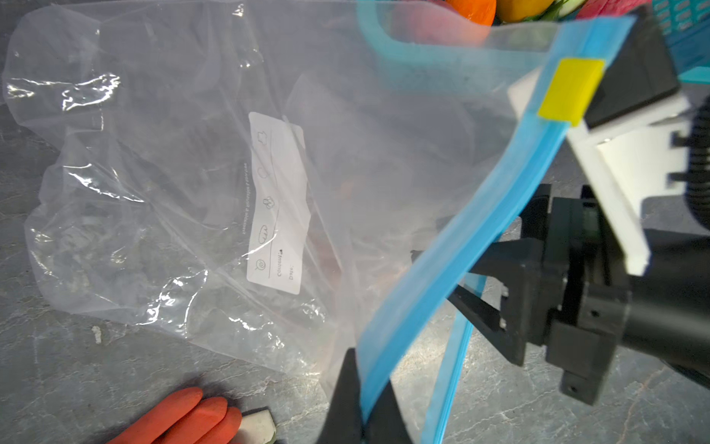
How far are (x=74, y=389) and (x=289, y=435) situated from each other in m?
0.200

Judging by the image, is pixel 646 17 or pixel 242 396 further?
pixel 242 396

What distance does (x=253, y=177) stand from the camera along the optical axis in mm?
257

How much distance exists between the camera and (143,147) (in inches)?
9.65

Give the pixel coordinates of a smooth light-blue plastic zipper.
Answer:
(443, 269)

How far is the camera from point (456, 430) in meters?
0.282

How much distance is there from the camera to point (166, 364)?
9.83 inches

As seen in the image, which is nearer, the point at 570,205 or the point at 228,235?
the point at 570,205

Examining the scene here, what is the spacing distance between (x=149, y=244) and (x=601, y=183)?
33.8cm

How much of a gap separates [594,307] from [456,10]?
0.871 feet

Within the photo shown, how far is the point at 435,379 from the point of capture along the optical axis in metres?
0.280

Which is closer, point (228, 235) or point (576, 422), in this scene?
point (228, 235)

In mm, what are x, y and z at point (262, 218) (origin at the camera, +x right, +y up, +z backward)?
(-92, 4, -259)

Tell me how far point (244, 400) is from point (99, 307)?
0.522ft

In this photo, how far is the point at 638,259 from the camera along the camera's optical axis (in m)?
0.104

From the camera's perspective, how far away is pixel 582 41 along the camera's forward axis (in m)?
0.084

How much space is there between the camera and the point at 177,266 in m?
0.257

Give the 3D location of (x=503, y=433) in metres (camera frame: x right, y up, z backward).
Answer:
(0.166, -0.220, -0.288)

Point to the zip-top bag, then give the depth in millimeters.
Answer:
[166, 170], 249 millimeters
